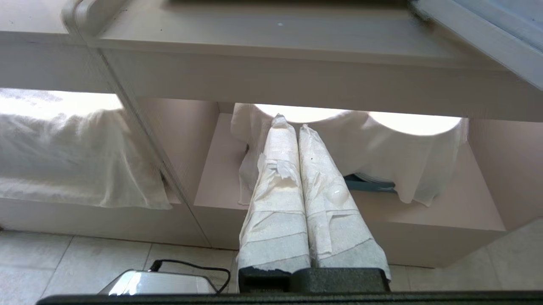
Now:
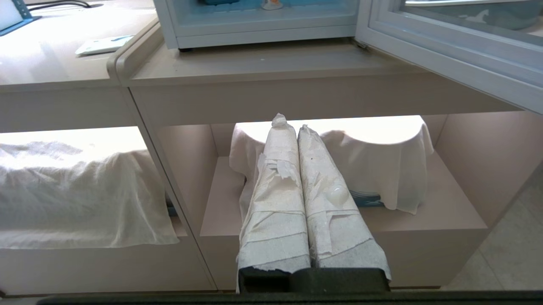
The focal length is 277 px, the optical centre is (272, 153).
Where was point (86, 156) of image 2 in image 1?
[67, 107]
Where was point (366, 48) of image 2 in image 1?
[428, 21]
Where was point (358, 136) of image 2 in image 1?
[385, 121]
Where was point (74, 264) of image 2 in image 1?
[65, 213]
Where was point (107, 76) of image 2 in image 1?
[64, 30]
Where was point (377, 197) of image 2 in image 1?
[391, 184]
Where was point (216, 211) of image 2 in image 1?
[214, 178]
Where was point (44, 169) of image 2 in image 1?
[20, 117]
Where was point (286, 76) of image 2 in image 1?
[312, 55]
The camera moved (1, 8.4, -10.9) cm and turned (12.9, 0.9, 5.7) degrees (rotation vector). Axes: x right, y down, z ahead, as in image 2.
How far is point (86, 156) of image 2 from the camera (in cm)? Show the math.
Match in image 1: (67, 107)
Lens distortion: small
With the camera's turn undone = (67, 107) rotated by (-12.9, -0.9, -5.7) degrees = (60, 190)
Disparity in y = 190 - 156 = 34 px
Pixels from centre = 190 - 153 = 37 px
Depth = (focal length * move down - pixels from centre * move ahead) / disparity = (277 * 8.4 - 37 * (-10.9)) / 34 = (2326.8 - (-403.3)) / 34 = 2730.1 / 34 = 80.3 cm
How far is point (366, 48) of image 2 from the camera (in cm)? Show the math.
Match in image 1: (428, 21)
Lens distortion: small
With the camera's turn undone = (428, 21) rotated by (-12.9, -0.9, -5.7) degrees = (400, 79)
Disparity in x = 400 - 366 = 34 px
Pixels from centre = 400 - 272 = 128 px
Depth = (focal length * move right - pixels from centre * move ahead) / disparity = (277 * 1 - 128 * (-10.9)) / 34 = (277 - (-1395.2)) / 34 = 1672.2 / 34 = 49.2 cm
